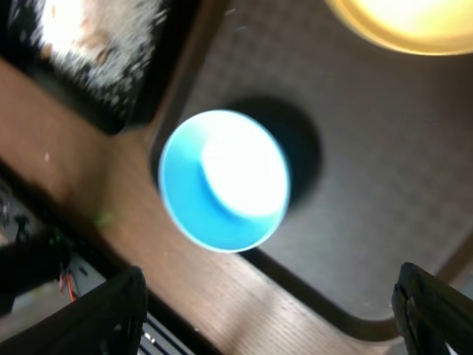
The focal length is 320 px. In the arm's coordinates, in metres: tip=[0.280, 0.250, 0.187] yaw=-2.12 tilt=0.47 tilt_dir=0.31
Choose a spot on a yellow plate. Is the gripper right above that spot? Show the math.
Yellow plate: at (431, 28)
Going straight down, the gripper lands at: (347, 190)
Error right in the picture: about 0.056 m
Error up in the picture: about 0.125 m
Picture right, in the arm's axes = (cos(yaw), sin(yaw)) = (cos(-2.12), sin(-2.12)) = (-0.522, -0.853)
Picture up, in the arm's axes = (-sin(yaw), cos(yaw)) = (0.853, -0.522)
Move = error right * picture right + error up * picture up = 0.056 * (-0.522, -0.853) + 0.125 * (0.853, -0.522) = (0.077, -0.113) m
Goal = tip + move = (0.280, 0.250) + (0.077, -0.113) = (0.357, 0.137) m
Length of the move = sqrt(0.077^2 + (-0.113)^2) = 0.137 m
Lined up (within 0.02 m)? 0.137 >= 0.02, so no
